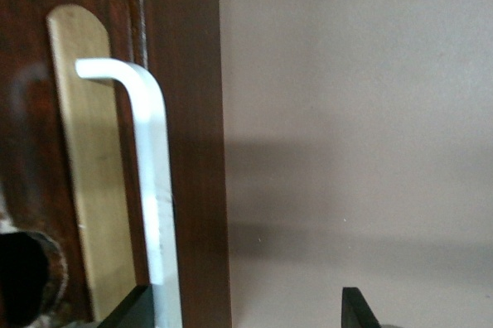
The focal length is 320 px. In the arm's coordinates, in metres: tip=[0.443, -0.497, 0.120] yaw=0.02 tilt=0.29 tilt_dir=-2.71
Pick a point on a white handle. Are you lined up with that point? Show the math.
White handle: pixel (141, 84)
Where the gripper would land: (295, 224)
Gap right in the image ≈ -0.031 m
Gap up in the image ≈ 0.108 m
Image right, in the arm's axes = (cos(yaw), sin(yaw)) = (cos(0.02), sin(0.02)) = (1.000, 0.020)
Image up, in the arm's axes = (-sin(yaw), cos(yaw)) = (-0.020, 1.000)
Move = gap right * image right + gap up * image up = -0.031 * (1.000, 0.020) + 0.108 * (-0.020, 1.000) = (-0.033, 0.107) m
Goal = tip + move = (0.443, -0.497) + (-0.033, 0.107) = (0.410, -0.390) m
Distance to move = sqrt((-0.033)^2 + 0.107^2) = 0.112 m
Lined up (within 0.02 m)? 0.112 >= 0.02, so no
